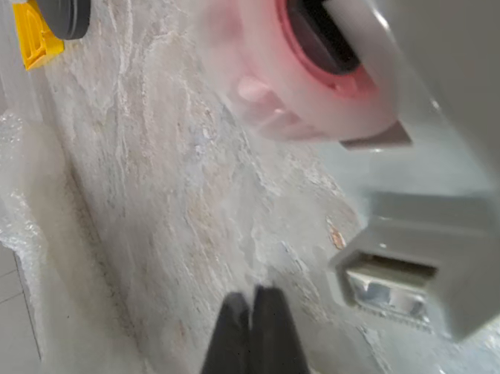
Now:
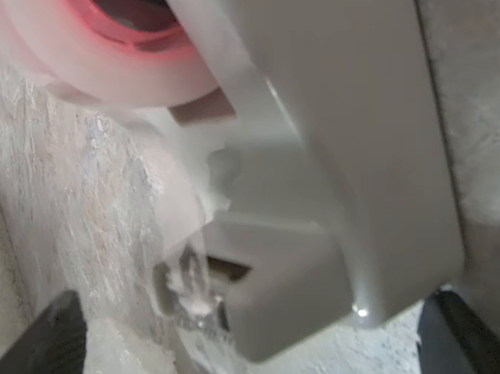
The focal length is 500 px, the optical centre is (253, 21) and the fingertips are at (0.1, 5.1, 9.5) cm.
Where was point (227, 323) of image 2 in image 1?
[423, 312]
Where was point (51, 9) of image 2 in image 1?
[274, 65]
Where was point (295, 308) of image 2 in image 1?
[474, 295]
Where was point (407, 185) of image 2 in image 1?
out of view
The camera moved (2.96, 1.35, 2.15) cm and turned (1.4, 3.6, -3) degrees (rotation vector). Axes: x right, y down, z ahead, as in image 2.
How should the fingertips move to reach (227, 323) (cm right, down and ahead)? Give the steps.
Same point in image 1: (423, 312)
Lens distortion: small
Without the rotation = (423, 312) rotated by (-1.4, -3.6, 3) degrees = (375, 331)
Parallax in x = 375 - 227 = 148 px
Pixels from centre = 375 - 253 = 122 px
Depth = (focal length * move right - pixels from centre * move ahead) / parallax = (500 * 2.96 - 122 * 2.15) / 148 = (1480 - 262.3) / 148 = 1217.7 / 148 = 8.2 cm
Right of the camera ≈ -0.4 cm
Down from the camera ≈ 4.6 cm
From the fingertips = (right, down, depth) - fingertips = (-0.4, 4.6, 8.2) - (0.1, 5.1, 9.5) = (-0.5, -0.5, -1.3) cm
Between the fingers? yes
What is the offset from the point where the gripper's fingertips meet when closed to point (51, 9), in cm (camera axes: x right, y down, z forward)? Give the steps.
Same point in image 1: (274, 65)
Lens distortion: small
Without the rotation = (274, 65) rotated by (-1.4, -3.6, 3) degrees = (240, 78)
Parallax in x = 240 - 51 = 189 px
Pixels from centre = 240 - 253 = -13 px
Depth = (focal length * move right - pixels from centre * move ahead) / parallax = (500 * 2.96 - (-13) * 2.15) / 189 = (1480 - (-27.95)) / 189 = 1507.95 / 189 = 8.0 cm
Right of the camera = (x - centre x) * depth / focal length = (51 - 253) * 8.0 / 500 = -3.2 cm
Down from the camera = (y - centre y) * depth / focal length = (9 - 21) * 8.0 / 500 = -0.2 cm
From the fingertips = (right, down, depth) - fingertips = (-3.2, -0.2, 8.0) - (0.1, 5.1, 9.5) = (-3.3, -5.3, -1.5) cm
Between the fingers? no
